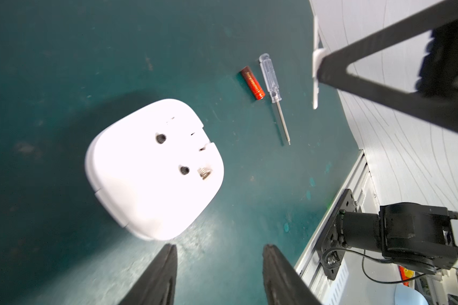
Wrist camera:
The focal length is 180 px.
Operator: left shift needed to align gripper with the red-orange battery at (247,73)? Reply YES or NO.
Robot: NO
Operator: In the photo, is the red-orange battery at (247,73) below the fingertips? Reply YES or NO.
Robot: NO
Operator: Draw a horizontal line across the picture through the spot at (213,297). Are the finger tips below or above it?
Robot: above
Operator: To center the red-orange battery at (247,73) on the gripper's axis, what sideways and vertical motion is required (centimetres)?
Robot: 3.7 right, 6.9 up
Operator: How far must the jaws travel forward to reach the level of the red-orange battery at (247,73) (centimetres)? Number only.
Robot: 21.4
